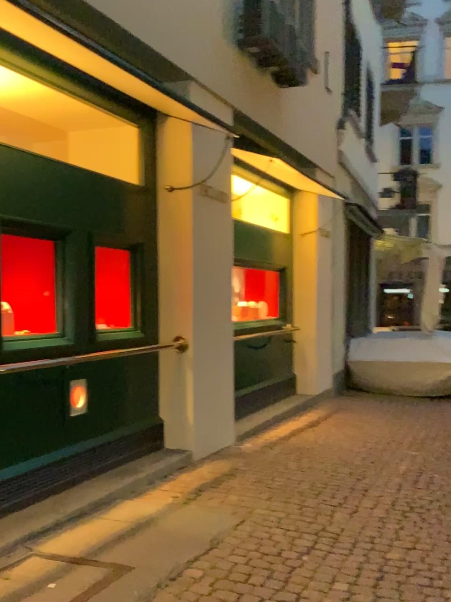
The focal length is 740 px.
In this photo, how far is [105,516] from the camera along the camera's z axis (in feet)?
14.2

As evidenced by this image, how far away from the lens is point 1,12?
326 cm

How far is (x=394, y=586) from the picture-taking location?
11.3 feet

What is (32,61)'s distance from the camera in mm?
4410

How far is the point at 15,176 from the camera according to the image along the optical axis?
14.5 ft

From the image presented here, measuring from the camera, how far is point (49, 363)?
479 centimetres

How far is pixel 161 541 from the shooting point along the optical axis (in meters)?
3.94

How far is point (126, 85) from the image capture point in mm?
4409

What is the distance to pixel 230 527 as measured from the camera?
13.9 feet
